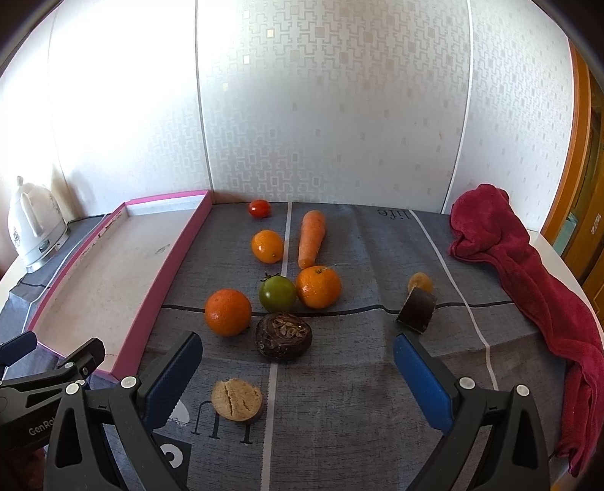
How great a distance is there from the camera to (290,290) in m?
0.189

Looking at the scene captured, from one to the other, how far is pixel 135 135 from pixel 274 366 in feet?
1.293

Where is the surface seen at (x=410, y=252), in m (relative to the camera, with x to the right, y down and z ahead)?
(0.132, 0.007, 0.264)

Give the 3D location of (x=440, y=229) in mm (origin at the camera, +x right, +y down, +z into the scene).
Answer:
(213, -28, 314)

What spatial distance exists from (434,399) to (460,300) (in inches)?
7.46

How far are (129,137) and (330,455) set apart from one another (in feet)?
1.564

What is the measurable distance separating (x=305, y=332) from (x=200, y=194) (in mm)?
280

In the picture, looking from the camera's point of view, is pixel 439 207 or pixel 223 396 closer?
pixel 223 396

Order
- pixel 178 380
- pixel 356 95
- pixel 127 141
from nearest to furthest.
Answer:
pixel 178 380, pixel 356 95, pixel 127 141

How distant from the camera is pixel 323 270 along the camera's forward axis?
19.8 cm

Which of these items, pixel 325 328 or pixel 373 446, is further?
pixel 325 328

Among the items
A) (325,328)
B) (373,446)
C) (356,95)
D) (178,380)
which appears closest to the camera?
(178,380)

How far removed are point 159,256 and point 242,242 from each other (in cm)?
11.2

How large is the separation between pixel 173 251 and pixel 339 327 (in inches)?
7.36

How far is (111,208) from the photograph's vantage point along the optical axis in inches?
14.19

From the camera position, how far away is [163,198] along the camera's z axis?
341 mm

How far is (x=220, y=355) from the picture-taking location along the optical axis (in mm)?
163

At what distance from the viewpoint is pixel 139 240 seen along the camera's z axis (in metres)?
0.289

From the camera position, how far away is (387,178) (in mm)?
332

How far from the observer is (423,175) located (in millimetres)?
323

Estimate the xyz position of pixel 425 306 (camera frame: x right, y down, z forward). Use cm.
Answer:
(10.0, 4.7, 16.5)

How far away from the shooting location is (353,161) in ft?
1.048
